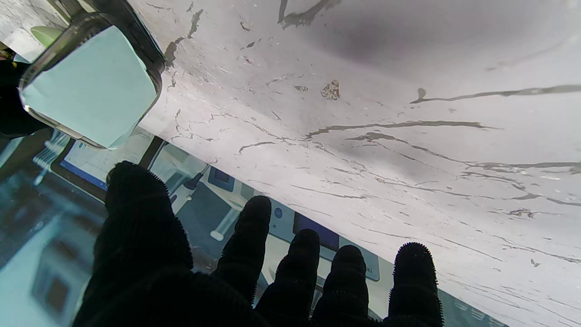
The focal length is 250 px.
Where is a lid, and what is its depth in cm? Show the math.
Pixel: (91, 82)
Edges: (54, 128), (132, 46)
Size in pixels = √((132 - 54)² + (128 - 46)²) = 113 px
True size ≈ 6.5 cm
Depth = focal length · true size / size in pixels = 250 · 6.5 / 113 = 14.4 cm
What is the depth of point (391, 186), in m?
0.18
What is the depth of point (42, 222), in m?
0.71
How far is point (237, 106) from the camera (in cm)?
19.6
